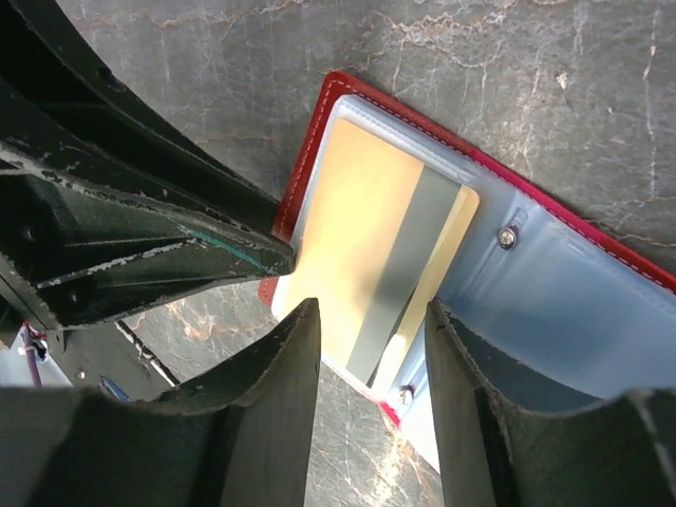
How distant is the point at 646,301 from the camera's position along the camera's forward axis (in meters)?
0.107

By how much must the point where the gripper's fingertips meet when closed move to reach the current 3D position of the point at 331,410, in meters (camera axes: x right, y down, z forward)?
(-0.014, 0.052, 0.054)

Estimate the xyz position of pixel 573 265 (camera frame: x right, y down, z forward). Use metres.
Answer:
(0.063, 0.003, 0.118)

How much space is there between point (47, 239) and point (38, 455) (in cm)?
13.5

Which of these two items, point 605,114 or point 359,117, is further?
point 359,117

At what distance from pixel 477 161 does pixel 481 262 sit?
30mm

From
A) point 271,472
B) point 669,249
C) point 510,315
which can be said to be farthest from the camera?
point 510,315

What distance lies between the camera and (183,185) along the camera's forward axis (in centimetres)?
16.4

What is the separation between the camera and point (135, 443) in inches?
1.67

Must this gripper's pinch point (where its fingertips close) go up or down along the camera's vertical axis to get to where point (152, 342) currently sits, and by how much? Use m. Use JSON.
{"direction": "down", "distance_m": 0.041}

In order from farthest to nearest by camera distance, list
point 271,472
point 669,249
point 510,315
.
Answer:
point 510,315
point 669,249
point 271,472

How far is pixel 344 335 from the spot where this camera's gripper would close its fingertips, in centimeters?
2.6

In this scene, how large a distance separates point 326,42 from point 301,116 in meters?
0.028

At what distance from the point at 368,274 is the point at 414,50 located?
0.239 feet

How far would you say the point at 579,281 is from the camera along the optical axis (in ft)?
0.384

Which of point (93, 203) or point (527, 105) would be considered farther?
point (93, 203)

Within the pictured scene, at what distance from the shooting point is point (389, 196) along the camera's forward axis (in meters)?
0.144

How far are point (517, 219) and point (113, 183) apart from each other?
115 millimetres

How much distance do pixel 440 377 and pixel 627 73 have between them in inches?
3.35

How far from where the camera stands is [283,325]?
0.391ft

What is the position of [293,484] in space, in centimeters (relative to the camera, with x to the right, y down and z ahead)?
(-0.9, 4.8, 9.6)

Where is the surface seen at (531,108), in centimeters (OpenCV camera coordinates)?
(5.2, -3.9, 11.9)

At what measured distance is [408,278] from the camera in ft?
0.479

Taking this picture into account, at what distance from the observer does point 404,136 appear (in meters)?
0.138

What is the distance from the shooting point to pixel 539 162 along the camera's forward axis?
121 mm

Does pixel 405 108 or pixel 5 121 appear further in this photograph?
pixel 405 108

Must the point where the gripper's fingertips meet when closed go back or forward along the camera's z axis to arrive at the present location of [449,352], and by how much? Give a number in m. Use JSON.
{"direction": "back", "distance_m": 0.052}
